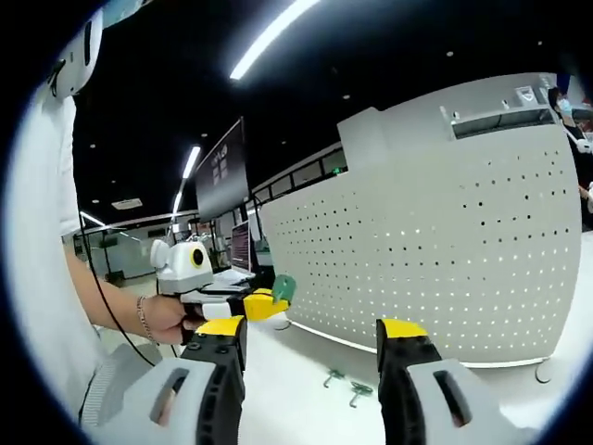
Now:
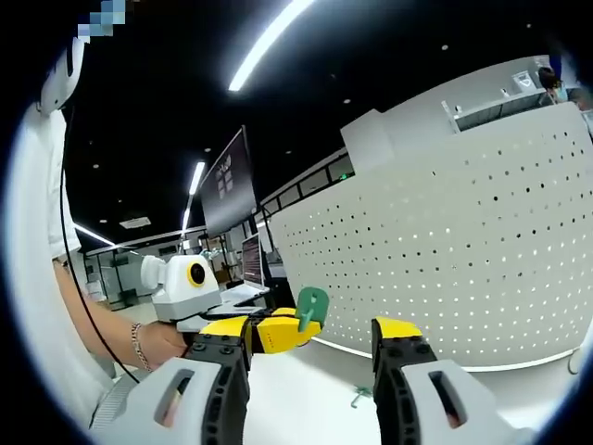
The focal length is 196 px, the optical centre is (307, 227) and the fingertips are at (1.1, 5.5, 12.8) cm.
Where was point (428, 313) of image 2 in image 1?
[410, 306]
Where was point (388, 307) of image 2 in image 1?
[372, 297]
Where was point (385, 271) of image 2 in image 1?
[371, 263]
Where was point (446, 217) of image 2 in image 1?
[432, 217]
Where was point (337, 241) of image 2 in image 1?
[328, 232]
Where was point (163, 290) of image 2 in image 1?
[169, 269]
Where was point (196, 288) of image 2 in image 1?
[196, 269]
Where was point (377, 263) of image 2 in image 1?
[363, 255]
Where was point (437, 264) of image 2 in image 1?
[421, 260]
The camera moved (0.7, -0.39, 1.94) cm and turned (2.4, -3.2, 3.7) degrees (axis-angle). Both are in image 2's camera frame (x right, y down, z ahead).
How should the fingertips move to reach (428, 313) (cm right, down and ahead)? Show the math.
Match in image 1: (410, 306)
Lens distortion: too large to triangulate
Depth ≈ 24.5 cm
Right of the camera ≈ 19.1 cm
Down from the camera ≈ 13.6 cm
From the fingertips = (right, down, depth) - fingertips = (19.1, 13.6, 24.5) - (1.1, 5.5, 12.8) = (18.0, 8.1, 11.7) cm
Would the fingertips close on that exact spot? no
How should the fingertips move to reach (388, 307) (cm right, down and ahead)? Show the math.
Match in image 1: (372, 297)
Lens distortion: too large to triangulate
Depth ≈ 30.3 cm
Right of the camera ≈ 14.3 cm
Down from the camera ≈ 14.0 cm
From the fingertips = (right, down, depth) - fingertips = (14.3, 14.0, 30.3) - (1.1, 5.5, 12.8) = (13.2, 8.5, 17.5) cm
Would the fingertips close on that exact spot? no
